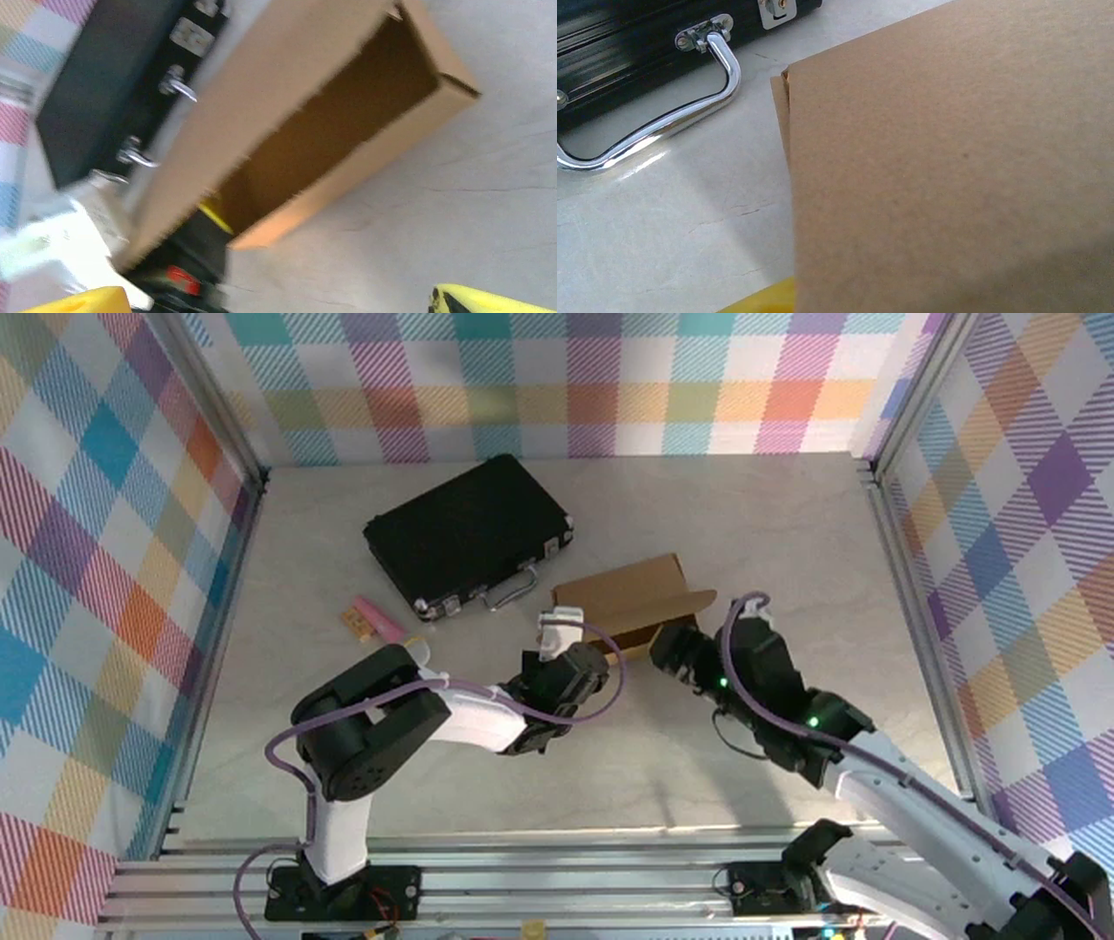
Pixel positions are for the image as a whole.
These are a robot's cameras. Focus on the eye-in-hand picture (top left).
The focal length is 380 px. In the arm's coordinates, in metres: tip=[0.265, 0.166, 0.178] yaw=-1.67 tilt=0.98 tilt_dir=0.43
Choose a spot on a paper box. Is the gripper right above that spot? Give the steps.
Paper box: at (355, 165)
Spot straight below the gripper: (452, 297)
Gap right in the image: about -0.034 m
Gap up in the image: about 0.078 m
Image right, in the arm's axes = (cos(yaw), sin(yaw)) = (cos(-1.67), sin(-1.67)) = (-0.099, -0.995)
Image up, in the arm's axes = (-sin(yaw), cos(yaw)) = (0.995, -0.099)
Move = gap right * image right + gap up * image up = -0.034 * (-0.099, -0.995) + 0.078 * (0.995, -0.099) = (0.081, 0.026) m
Goal = tip + move = (0.265, 0.166) + (0.081, 0.026) = (0.346, 0.192) m
Distance to move = sqrt(0.081^2 + 0.026^2) = 0.085 m
Lined up (within 0.02 m)? 0.085 >= 0.02, so no
